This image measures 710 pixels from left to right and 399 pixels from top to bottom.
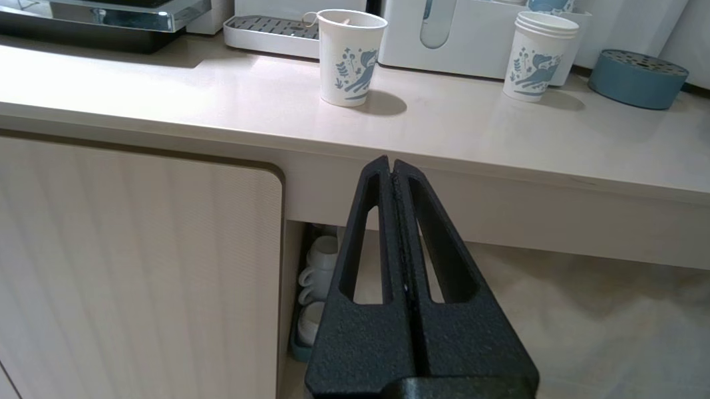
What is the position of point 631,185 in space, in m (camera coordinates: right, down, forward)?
(0.274, -0.014, 0.427)

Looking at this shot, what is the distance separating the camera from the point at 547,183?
42.7cm

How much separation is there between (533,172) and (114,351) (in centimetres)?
59.2

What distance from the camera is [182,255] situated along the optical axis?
49.0 cm

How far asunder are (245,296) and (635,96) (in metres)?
0.60

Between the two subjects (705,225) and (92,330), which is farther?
(92,330)

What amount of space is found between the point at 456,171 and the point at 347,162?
0.347ft

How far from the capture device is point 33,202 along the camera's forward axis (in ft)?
1.50

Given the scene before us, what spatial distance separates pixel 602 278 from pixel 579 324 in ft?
0.29

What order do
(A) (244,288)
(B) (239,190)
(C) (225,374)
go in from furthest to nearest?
1. (C) (225,374)
2. (A) (244,288)
3. (B) (239,190)

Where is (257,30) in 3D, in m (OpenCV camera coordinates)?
(-0.131, -0.229, 0.581)

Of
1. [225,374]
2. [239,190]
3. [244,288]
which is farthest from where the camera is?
[225,374]

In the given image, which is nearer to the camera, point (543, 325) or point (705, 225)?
point (705, 225)

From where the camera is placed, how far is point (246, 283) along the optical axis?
51.2 cm

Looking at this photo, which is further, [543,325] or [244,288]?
[543,325]

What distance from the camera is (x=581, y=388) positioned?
724mm

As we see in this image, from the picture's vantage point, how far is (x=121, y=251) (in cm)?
49.1

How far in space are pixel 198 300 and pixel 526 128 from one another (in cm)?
44.0

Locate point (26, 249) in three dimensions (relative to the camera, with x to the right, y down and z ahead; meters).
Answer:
(-0.378, 0.057, 0.497)

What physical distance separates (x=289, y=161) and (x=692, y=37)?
684 millimetres

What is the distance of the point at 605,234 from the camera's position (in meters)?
0.47

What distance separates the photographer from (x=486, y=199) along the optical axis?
44.5cm

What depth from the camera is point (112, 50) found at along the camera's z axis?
1.749 feet
